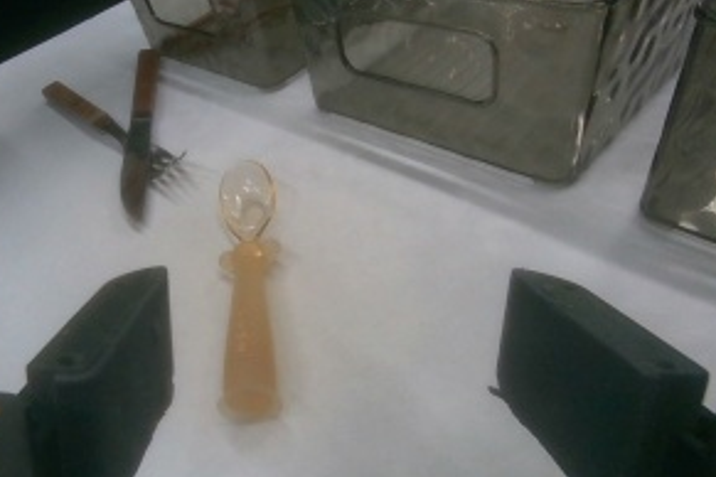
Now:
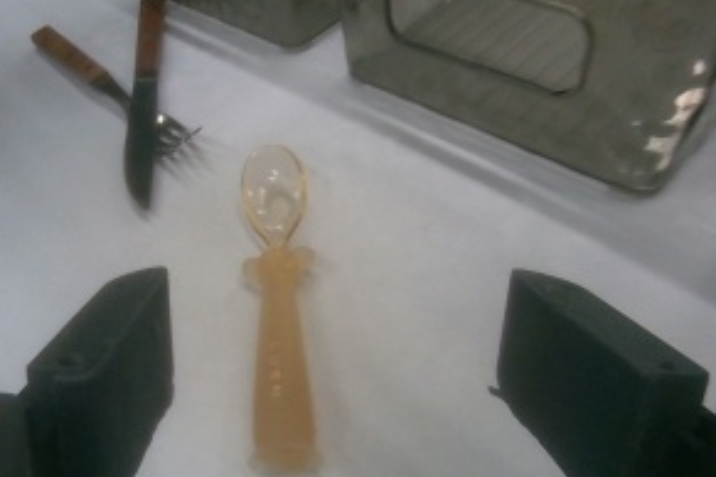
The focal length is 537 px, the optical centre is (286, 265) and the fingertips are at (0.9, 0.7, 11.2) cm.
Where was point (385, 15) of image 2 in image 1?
[339, 52]
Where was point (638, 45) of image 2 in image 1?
[533, 58]
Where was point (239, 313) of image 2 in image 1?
[216, 298]
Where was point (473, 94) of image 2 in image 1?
[419, 114]
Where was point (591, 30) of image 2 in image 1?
[496, 49]
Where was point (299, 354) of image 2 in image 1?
[265, 324]
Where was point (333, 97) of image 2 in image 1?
[302, 125]
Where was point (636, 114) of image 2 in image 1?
[545, 118]
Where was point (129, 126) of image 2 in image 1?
[125, 157]
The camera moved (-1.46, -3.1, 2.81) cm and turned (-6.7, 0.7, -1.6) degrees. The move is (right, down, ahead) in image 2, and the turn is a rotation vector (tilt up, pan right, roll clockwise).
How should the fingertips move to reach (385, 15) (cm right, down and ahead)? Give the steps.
In image 1: (339, 52)
Lens distortion: small
Corrected for the turn = (339, 52) rotated by (6.7, -0.7, 1.6) degrees = (342, -23)
Disparity in x = 342 - 385 = -43 px
Pixels from centre = 342 - 286 = 56 px
Depth = (focal length · move right - pixels from centre · move ahead) / disparity = (537 · (-1.46) - 56 · 2.81) / (-43) = (-784.02 - 157.36) / (-43) = -941.38 / (-43) = 21.9 cm
Right of the camera = (x - centre x) · depth / focal length = (385 - 286) · 21.9 / 537 = 4.0 cm
Down from the camera = (y - centre y) · depth / focal length = (15 - 265) · 21.9 / 537 = -10.2 cm
Offset = (right, down, depth) - fingertips = (4.0, -10.2, 21.9) - (0.9, 0.7, 11.2) = (3.1, -10.9, 10.7) cm
Would the fingertips close on that exact spot? no
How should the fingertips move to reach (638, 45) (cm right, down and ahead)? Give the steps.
In image 1: (533, 58)
Lens distortion: small
Corrected for the turn = (533, 58) rotated by (6.7, -0.7, 1.6) degrees = (545, -9)
Disparity in x = 545 - 638 = -93 px
Pixels from centre = 545 - 286 = 259 px
Depth = (focal length · move right - pixels from centre · move ahead) / disparity = (537 · (-1.46) - 259 · 2.81) / (-93) = (-784.02 - 727.79) / (-93) = -1511.81 / (-93) = 16.3 cm
Right of the camera = (x - centre x) · depth / focal length = (638 - 286) · 16.3 / 537 = 10.7 cm
Down from the camera = (y - centre y) · depth / focal length = (45 - 265) · 16.3 / 537 = -6.7 cm
Offset = (right, down, depth) - fingertips = (10.7, -6.7, 16.3) - (0.9, 0.7, 11.2) = (9.8, -7.4, 5.1) cm
Would the fingertips close on that exact spot? no
